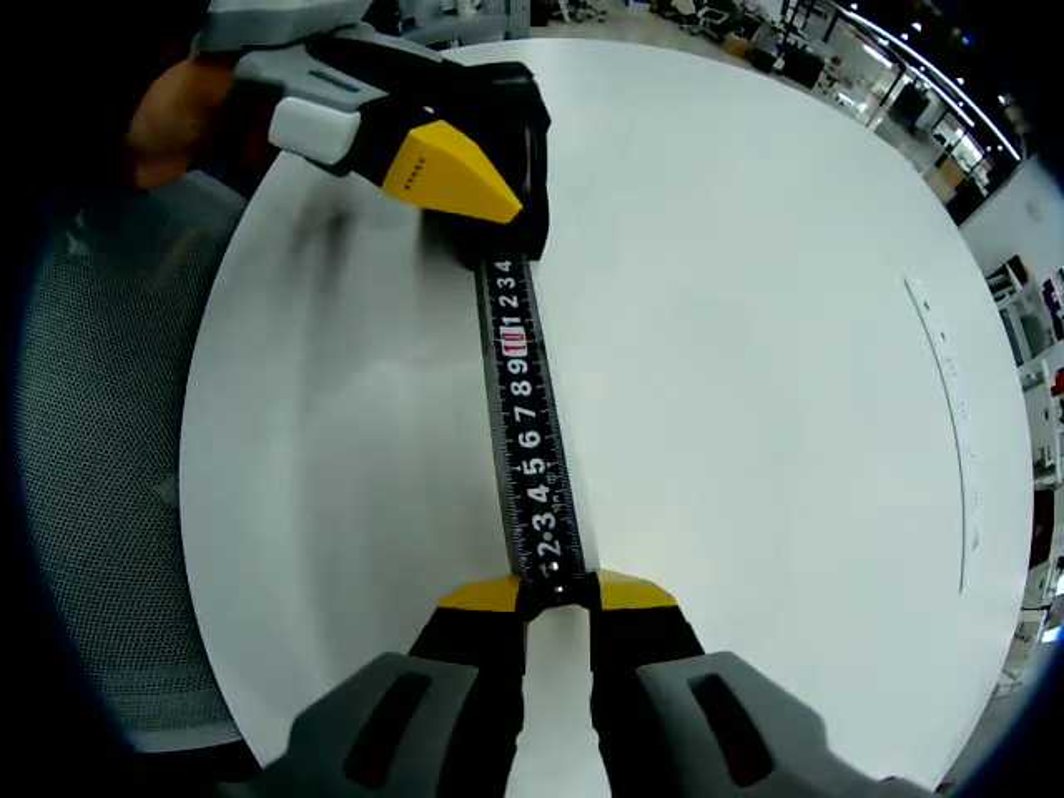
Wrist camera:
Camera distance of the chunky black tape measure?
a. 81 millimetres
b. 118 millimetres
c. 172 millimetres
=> b
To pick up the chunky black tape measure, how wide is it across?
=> 23 millimetres
